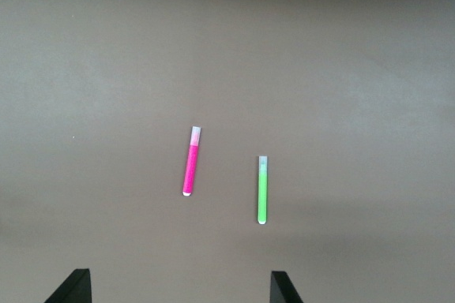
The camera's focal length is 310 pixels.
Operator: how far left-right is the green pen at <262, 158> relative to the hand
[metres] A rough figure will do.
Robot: right: 0.13
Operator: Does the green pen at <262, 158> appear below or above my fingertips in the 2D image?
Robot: above
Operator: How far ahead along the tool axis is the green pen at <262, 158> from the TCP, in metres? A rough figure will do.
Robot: 0.43
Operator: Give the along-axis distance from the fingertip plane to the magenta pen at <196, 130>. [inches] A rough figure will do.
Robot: 17
